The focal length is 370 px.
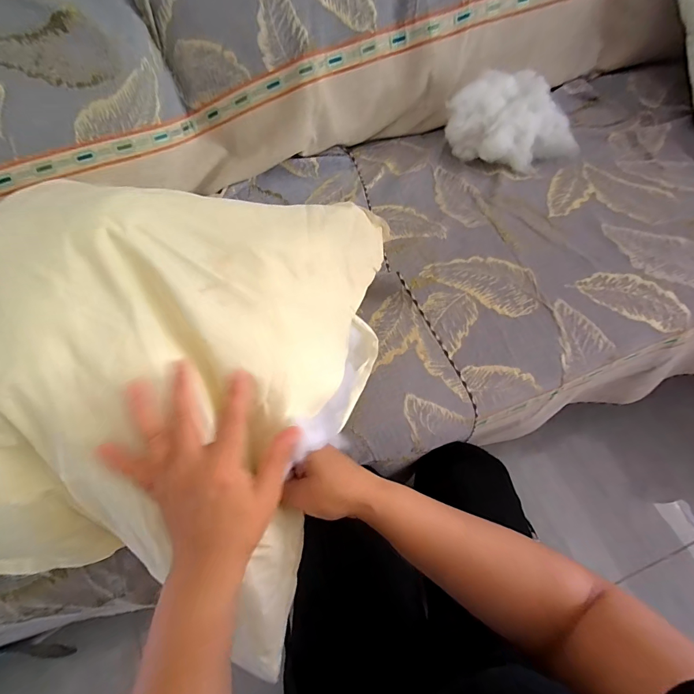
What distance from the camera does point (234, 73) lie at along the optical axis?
648mm

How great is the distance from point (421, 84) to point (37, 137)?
0.68 metres

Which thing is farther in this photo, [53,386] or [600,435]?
[600,435]

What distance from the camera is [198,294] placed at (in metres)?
0.35

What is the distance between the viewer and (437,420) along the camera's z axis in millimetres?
503

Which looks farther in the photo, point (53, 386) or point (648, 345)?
point (648, 345)

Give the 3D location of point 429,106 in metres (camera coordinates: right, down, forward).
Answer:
(0.173, -0.501, 0.781)

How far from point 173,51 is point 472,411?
0.76 meters

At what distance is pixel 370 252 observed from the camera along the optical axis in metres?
0.48

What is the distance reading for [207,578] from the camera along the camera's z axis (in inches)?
10.63

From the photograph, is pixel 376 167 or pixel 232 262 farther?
pixel 376 167

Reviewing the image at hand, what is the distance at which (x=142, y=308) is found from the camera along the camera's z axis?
0.34 metres

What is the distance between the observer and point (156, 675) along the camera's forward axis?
258 millimetres

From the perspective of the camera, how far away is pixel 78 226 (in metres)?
0.36

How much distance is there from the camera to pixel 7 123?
58.0 centimetres

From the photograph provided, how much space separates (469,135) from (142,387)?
704 mm

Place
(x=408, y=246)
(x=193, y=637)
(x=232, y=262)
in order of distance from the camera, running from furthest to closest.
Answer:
(x=408, y=246) → (x=232, y=262) → (x=193, y=637)

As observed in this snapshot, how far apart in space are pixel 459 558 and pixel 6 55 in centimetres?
89.6

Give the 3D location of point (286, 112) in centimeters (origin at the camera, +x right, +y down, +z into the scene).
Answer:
(-11.1, -42.8, 68.6)

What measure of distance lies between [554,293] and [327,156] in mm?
509

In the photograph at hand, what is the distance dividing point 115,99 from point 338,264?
0.51 meters

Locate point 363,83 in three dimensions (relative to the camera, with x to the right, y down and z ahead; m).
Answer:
(0.031, -0.491, 0.698)

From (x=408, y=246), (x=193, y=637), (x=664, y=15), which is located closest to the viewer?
(x=193, y=637)
